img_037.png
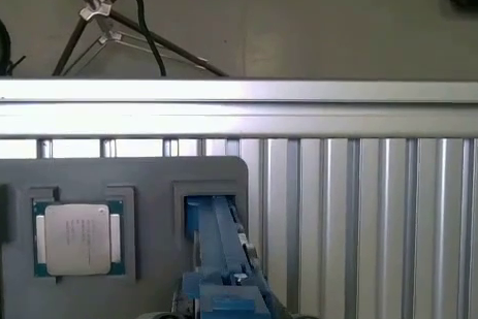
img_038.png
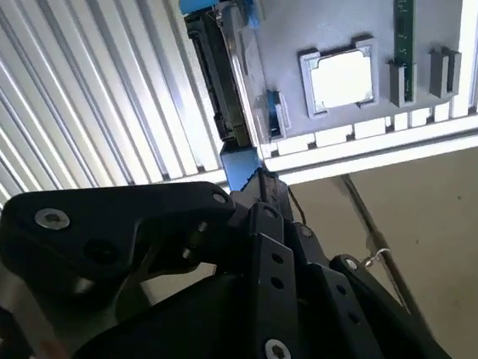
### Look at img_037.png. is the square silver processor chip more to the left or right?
Left

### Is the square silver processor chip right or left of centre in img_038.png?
Right

